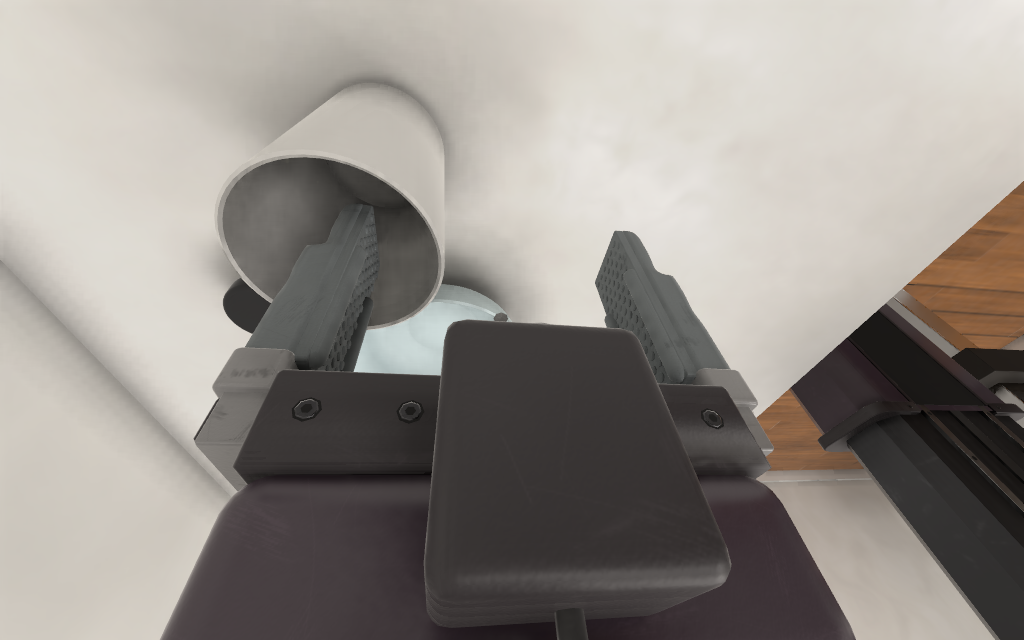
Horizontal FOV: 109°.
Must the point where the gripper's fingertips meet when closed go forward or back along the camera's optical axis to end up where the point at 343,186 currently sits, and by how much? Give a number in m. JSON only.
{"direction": "forward", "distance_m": 0.057}

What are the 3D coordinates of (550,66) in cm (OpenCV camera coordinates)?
(2.0, -12.8, 18.8)

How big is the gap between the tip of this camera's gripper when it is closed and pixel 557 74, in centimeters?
10.6

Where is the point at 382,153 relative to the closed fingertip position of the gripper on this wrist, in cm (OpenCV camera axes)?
(-3.7, -2.6, -3.1)

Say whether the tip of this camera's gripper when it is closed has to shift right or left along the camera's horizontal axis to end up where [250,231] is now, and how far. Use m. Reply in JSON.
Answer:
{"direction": "left", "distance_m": 0.092}

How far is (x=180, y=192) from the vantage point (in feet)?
0.710

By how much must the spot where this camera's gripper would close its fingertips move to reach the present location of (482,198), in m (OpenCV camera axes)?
(-0.012, -0.047, 0.079)

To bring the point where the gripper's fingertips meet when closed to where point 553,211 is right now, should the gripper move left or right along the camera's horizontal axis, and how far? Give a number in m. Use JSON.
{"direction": "right", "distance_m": 0.034}

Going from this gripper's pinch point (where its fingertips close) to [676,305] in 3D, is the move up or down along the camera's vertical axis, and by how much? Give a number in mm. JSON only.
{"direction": "down", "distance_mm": 26}

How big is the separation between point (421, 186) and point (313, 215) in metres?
0.082

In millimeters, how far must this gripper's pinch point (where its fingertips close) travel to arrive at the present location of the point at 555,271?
131

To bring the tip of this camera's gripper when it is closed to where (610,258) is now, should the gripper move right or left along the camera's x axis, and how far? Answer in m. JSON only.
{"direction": "right", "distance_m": 0.048}

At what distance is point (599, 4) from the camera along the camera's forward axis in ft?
0.564

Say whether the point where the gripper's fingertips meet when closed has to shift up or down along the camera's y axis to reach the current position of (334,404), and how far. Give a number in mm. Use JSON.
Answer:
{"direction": "down", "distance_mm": 46}

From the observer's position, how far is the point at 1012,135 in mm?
233

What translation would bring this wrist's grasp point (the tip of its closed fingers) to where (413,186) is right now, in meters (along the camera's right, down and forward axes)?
(-0.027, -0.015, -0.029)

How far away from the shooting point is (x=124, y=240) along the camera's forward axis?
0.234 m

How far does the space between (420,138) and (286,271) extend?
8.1 cm

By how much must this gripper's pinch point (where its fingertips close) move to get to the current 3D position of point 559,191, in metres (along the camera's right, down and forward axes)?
(0.037, -0.051, 0.080)

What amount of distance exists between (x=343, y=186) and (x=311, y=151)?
114mm
